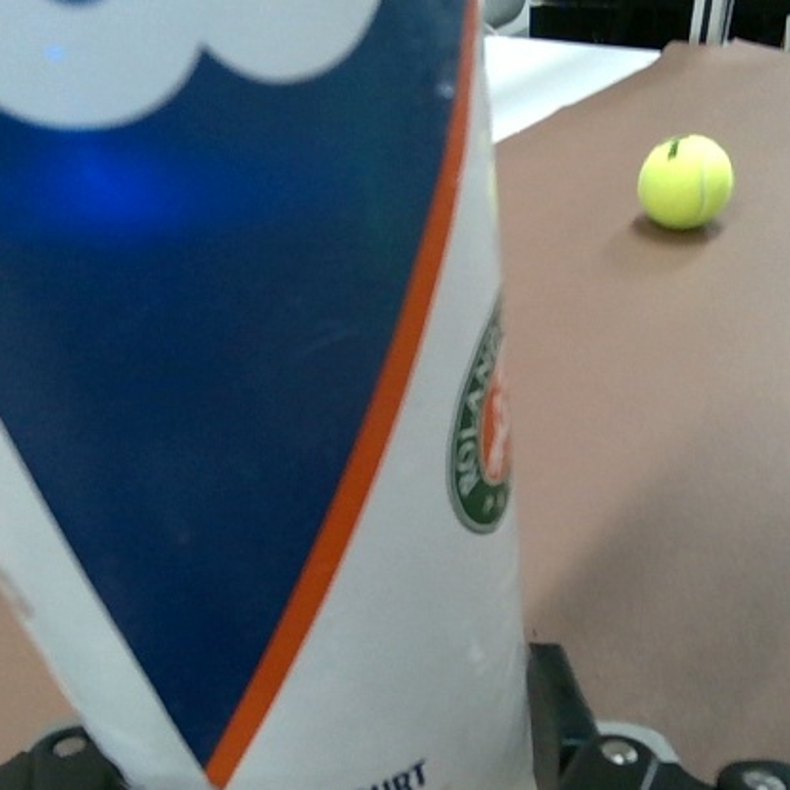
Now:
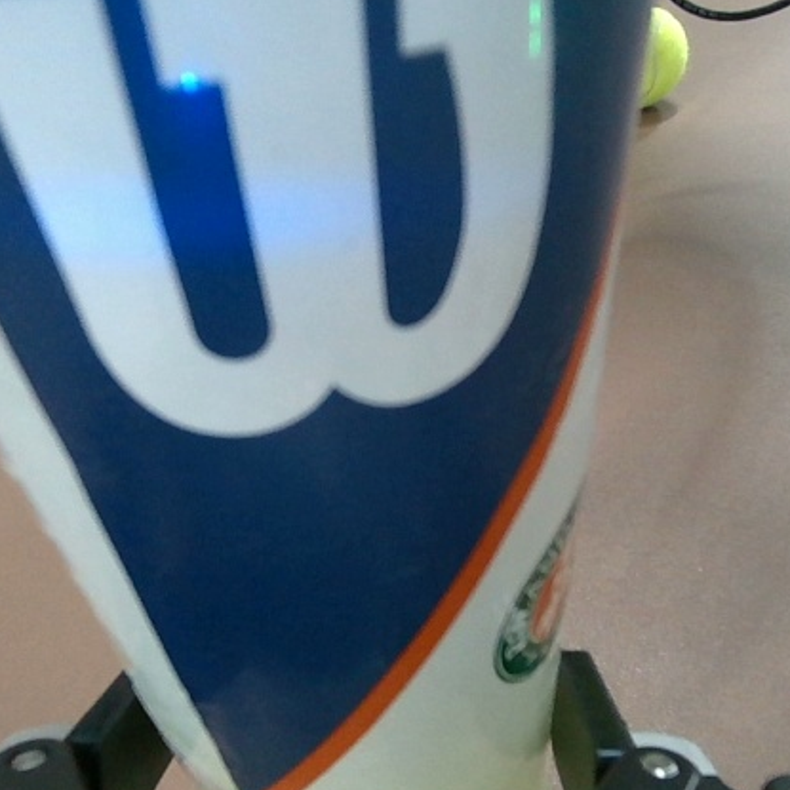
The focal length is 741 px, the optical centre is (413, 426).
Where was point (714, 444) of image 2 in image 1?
[778, 595]
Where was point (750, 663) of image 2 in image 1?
out of view
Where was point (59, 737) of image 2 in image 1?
on the gripper
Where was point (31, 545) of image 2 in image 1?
hidden
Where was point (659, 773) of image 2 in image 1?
on the gripper
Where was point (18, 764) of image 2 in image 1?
on the gripper
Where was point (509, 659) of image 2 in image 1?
on the gripper
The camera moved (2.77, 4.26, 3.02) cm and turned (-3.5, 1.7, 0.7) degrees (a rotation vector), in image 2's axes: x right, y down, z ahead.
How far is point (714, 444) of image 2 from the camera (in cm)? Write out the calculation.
In image 1: (778, 595)
Lens distortion: small
Corrected for the turn = (778, 595) rotated by (3.5, -1.7, -0.7) degrees = (749, 542)
Parallax in y = 542 - 444 = 98 px
Pixels from centre = 542 - 426 = 116 px
Depth = (focal length × move down - pixels from centre × move ahead) / parallax = (741 × 4.26 - 116 × 3.02) / 98 = (3156.66 - 350.32) / 98 = 2806.34 / 98 = 28.6 cm
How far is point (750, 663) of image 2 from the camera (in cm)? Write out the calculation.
In image 1: out of view, so can't triangulate
Depth by eye ≈ 21.3 cm
